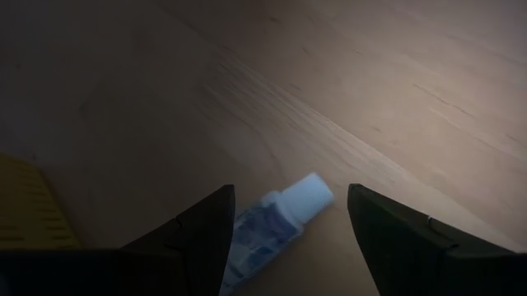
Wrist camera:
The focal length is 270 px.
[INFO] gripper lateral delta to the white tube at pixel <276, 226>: 0.6 centimeters left
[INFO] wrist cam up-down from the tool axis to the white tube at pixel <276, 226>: 1.3 centimeters down
